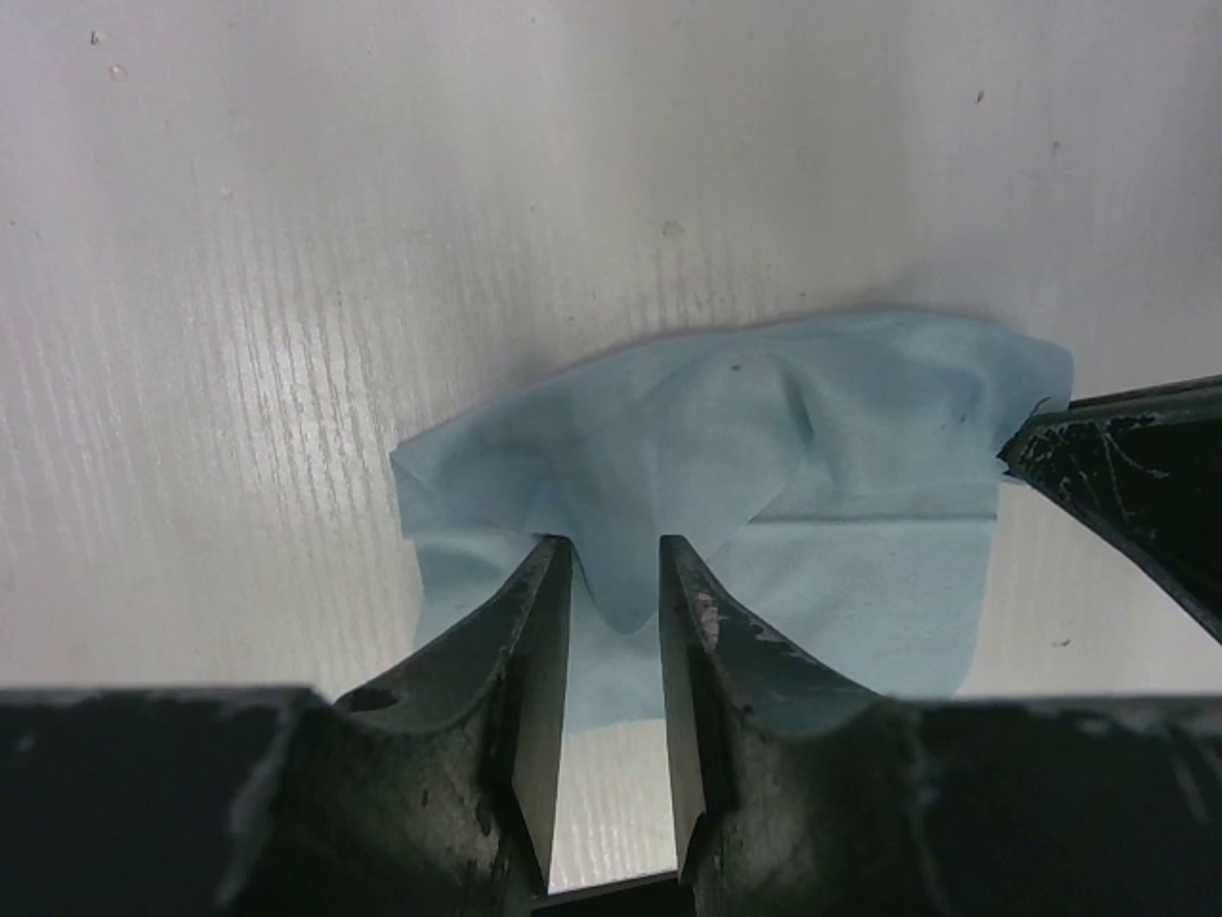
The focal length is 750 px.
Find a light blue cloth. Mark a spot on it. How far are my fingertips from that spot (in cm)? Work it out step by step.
Where the fingertips would meet: pixel (609, 553), depth ≈ 14.9 cm
Light blue cloth: pixel (821, 449), depth ≈ 15.4 cm
Ahead = object depth − fingertip depth = 15.4 − 14.9 = 0.5 cm
Right of the fingertips ≈ 4.4 cm
Down from the fingertips ≈ -2.1 cm
Straight-line distance = √(ahead² + right² + down²) = √(0.5² + 4.4² + (-2.1)²) = 4.9 cm
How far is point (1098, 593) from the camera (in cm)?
18.2
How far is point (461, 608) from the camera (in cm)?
15.7
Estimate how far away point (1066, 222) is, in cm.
16.0
